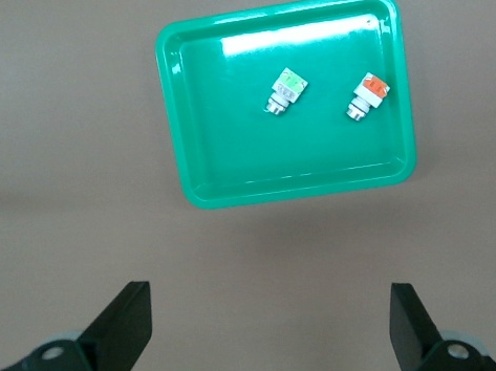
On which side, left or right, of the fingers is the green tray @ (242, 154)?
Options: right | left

left

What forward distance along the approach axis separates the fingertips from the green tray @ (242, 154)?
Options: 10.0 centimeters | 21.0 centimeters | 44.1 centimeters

44.1 centimeters

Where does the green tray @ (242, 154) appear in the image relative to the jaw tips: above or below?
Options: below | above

above

